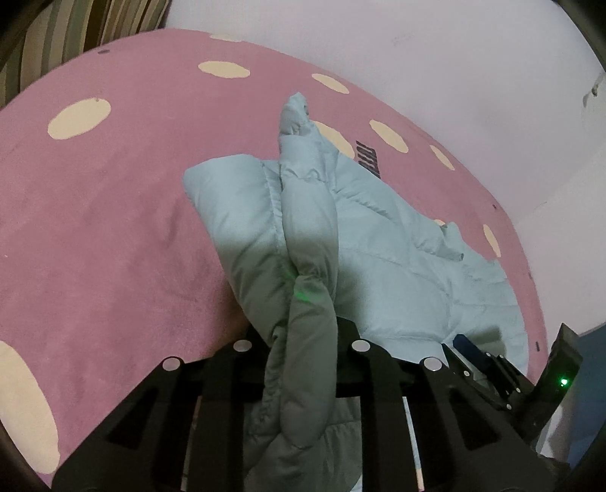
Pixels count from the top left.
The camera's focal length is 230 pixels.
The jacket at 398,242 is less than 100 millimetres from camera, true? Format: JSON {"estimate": false}
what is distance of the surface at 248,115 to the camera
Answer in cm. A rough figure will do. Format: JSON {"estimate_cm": 28}
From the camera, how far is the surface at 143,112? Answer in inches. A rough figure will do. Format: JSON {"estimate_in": 8}
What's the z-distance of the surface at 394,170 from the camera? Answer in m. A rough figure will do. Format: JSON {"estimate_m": 0.38}
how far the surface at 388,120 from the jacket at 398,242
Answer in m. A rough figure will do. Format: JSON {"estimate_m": 0.48}
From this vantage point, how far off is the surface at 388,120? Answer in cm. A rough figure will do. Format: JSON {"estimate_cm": 53}
